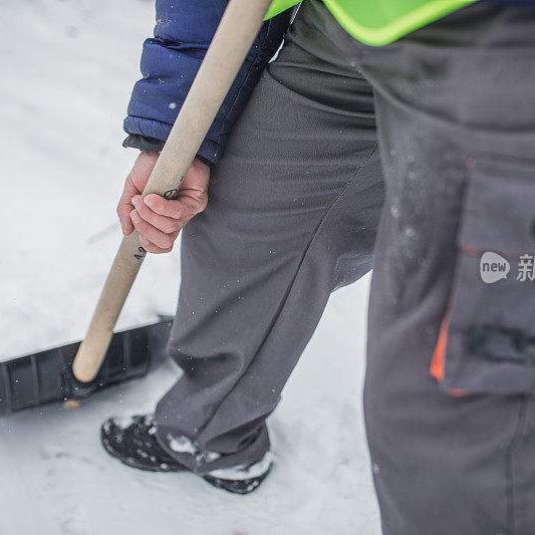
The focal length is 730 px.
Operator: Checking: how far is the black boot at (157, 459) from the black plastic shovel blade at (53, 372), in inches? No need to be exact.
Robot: 9 inches
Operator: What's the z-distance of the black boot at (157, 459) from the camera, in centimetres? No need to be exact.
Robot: 121 centimetres
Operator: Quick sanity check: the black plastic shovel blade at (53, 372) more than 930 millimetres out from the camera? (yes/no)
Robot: yes
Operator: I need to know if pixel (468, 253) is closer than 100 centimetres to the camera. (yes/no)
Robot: yes
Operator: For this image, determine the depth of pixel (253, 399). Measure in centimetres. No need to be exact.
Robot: 111 centimetres
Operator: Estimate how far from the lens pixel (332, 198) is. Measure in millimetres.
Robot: 980 millimetres
